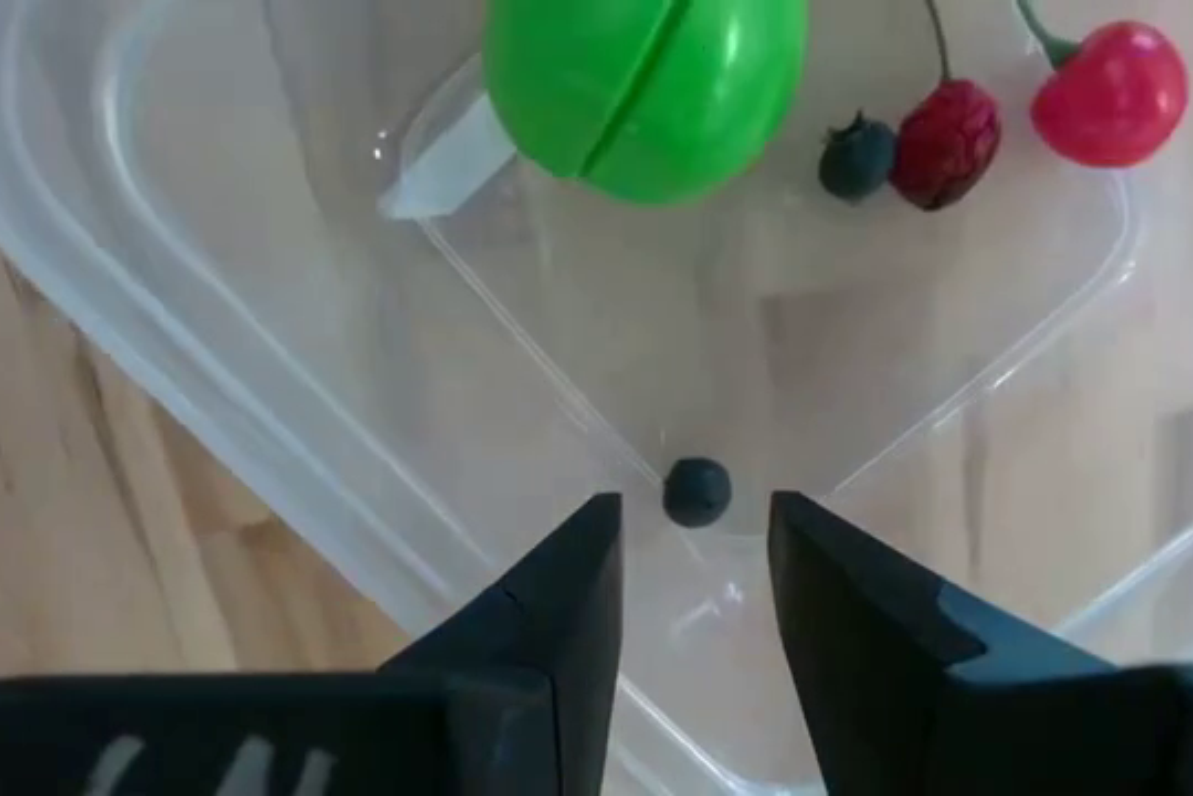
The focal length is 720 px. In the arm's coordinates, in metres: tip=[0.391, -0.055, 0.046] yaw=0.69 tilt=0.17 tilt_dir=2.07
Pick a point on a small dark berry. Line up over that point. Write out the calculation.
Small dark berry: at (694, 487)
Where the gripper would land: (668, 436)
Offset right in the image ≈ 0.006 m
Offset up in the image ≈ -0.011 m
Image right, in the arm's axes = (cos(yaw), sin(yaw)) = (cos(0.69), sin(0.69)) = (0.771, 0.637)
Image up, in the arm's axes = (-sin(yaw), cos(yaw)) = (-0.637, 0.771)
Move = offset right × image right + offset up × image up = 0.006 × (0.771, 0.637) + (-0.011) × (-0.637, 0.771) = (0.012, -0.005) m
New position = tip + move = (0.391, -0.055) + (0.012, -0.005) = (0.403, -0.060) m
Length of the move = √(0.012² + (-0.005)²) = 0.013 m
Lined up before the move (within 0.02 m)? 0.013 < 0.02, so yes
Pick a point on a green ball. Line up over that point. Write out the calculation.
Green ball: at (646, 80)
Where the gripper would land: (668, 436)
Offset right in the image ≈ -0.008 m
Offset up in the image ≈ 0.065 m
Image right, in the arm's axes = (cos(yaw), sin(yaw)) = (cos(0.69), sin(0.69)) = (0.771, 0.637)
Image up, in the arm's axes = (-sin(yaw), cos(yaw)) = (-0.637, 0.771)
Move = offset right × image right + offset up × image up = -0.008 × (0.771, 0.637) + 0.065 × (-0.637, 0.771) = (-0.048, 0.045) m
New position = tip + move = (0.391, -0.055) + (-0.048, 0.045) = (0.343, -0.010) m
Length of the move = √((-0.048)² + 0.045²) = 0.066 m
Lined up before the move (within 0.02 m)? 0.066 ≥ 0.02, so no
